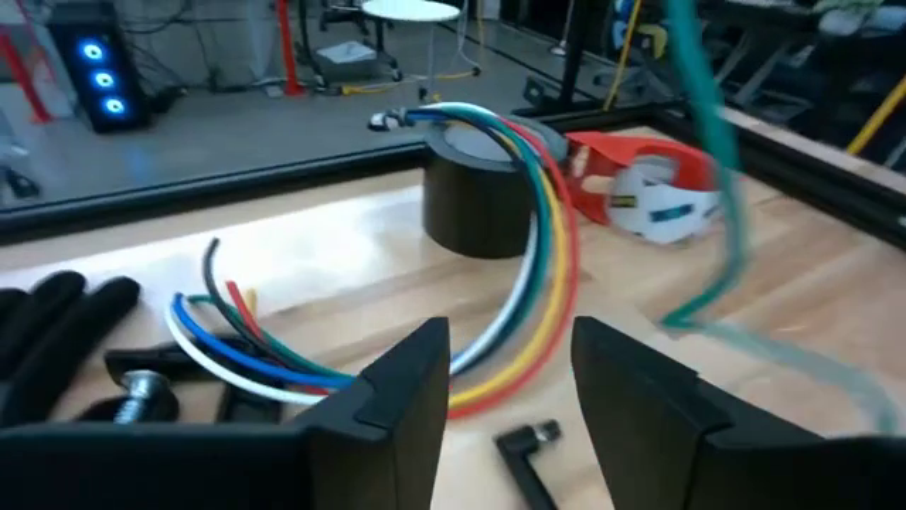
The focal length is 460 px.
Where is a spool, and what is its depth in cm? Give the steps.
Location: (476, 197)
Edge pixels: (474, 256), (482, 133)
Size in the image = √((482 − 474)² + (256 − 133)²) = 123 px
True size ≈ 8.8 cm
Distance = focal length × true size ÷ size in the image = 460 × 8.8 ÷ 123 = 32.9 cm
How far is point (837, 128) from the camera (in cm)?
184.9
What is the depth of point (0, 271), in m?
0.297
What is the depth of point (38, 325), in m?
0.242
